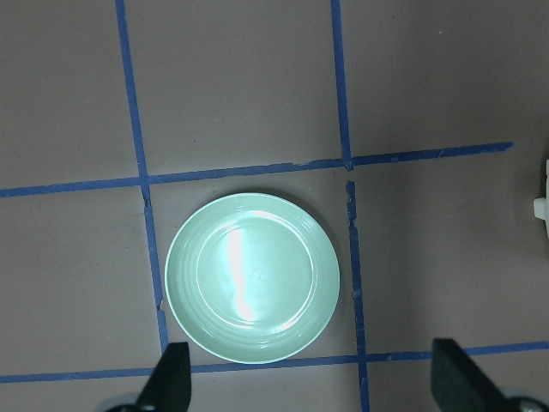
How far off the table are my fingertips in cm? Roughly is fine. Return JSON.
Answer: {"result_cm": 31}
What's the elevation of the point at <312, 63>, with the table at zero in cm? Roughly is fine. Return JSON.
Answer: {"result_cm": 0}
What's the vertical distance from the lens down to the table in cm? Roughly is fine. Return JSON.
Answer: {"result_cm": 47}
